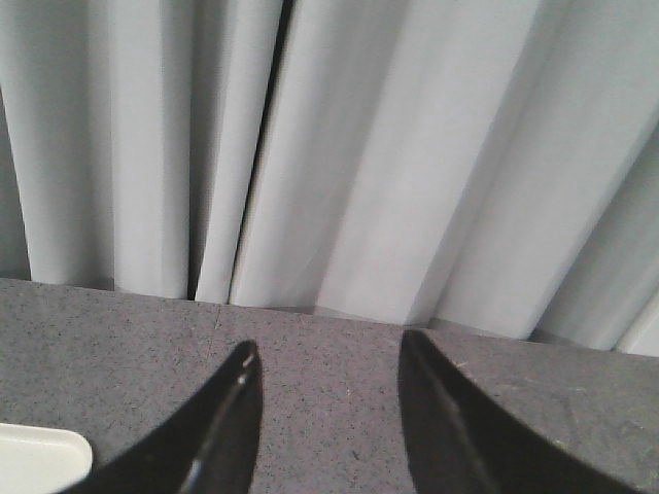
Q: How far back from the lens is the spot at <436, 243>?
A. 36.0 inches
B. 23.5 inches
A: B.
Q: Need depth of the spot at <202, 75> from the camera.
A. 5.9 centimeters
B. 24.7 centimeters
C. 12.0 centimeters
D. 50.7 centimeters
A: D.
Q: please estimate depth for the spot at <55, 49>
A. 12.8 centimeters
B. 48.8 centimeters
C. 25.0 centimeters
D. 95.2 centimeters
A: B.
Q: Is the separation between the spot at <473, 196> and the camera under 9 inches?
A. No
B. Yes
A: A.
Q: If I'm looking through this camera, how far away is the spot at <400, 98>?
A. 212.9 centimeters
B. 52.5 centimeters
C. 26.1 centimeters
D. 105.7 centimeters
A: B.
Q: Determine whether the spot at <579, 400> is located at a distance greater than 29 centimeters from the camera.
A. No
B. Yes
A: B.
